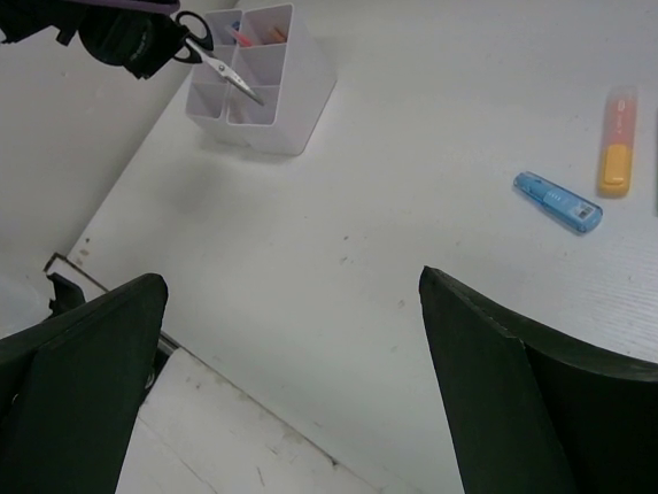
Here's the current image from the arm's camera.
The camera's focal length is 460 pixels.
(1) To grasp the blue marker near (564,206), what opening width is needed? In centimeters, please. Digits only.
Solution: 2.6
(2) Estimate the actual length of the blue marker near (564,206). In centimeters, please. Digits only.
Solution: 8.4
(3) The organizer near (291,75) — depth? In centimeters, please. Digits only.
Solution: 58.4
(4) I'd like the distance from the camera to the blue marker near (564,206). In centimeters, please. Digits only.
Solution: 40.9
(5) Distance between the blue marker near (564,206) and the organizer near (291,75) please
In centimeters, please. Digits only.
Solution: 35.5
